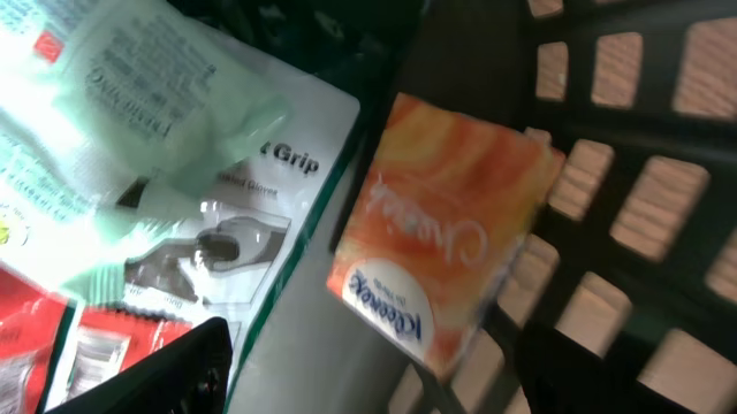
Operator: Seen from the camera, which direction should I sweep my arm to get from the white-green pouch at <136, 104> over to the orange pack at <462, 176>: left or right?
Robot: right
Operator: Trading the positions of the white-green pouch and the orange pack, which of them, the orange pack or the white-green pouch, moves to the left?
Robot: the orange pack
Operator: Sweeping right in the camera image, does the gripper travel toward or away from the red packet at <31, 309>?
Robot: away from
